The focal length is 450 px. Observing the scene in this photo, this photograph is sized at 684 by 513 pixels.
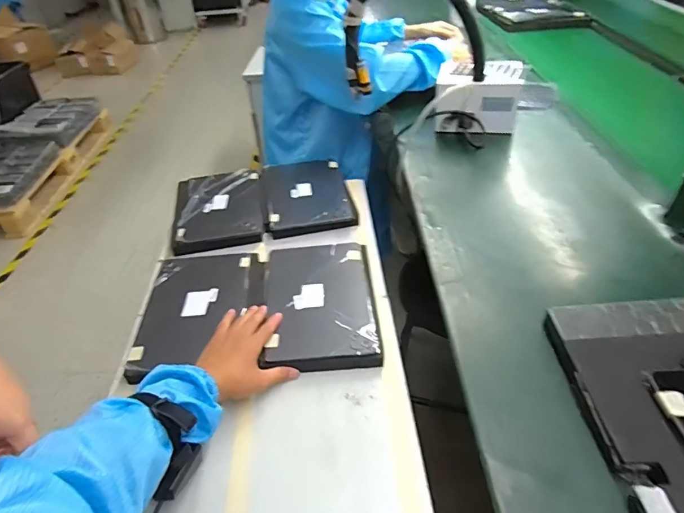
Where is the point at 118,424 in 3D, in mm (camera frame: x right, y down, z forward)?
(-220, 165, 430)

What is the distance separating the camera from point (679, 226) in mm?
653

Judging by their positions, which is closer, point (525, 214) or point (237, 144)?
point (525, 214)

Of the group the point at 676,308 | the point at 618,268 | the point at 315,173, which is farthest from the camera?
the point at 315,173

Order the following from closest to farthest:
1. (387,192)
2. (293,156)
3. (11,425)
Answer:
(11,425)
(293,156)
(387,192)

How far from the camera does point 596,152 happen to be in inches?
32.40

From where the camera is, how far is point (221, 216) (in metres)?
0.928

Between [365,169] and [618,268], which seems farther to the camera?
[365,169]

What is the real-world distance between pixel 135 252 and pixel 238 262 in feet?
3.864

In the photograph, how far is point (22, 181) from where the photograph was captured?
1925 millimetres

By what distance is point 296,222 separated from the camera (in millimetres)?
905

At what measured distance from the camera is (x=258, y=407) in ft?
2.026

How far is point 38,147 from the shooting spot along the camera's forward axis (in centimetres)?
205.0

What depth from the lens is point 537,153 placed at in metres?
0.847

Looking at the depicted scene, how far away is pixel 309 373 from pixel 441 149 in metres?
0.558

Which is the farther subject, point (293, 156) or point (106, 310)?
point (106, 310)

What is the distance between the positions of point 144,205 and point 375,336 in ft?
5.259

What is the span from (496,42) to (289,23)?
2.009ft

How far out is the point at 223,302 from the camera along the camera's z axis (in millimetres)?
740

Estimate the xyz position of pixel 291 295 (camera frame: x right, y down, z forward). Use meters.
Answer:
(-0.084, 0.065, 0.737)

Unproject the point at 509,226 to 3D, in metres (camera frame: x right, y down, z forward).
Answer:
(0.290, -0.052, 0.800)

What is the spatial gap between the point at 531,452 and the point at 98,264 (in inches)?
68.86

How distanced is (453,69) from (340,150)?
14.40 inches
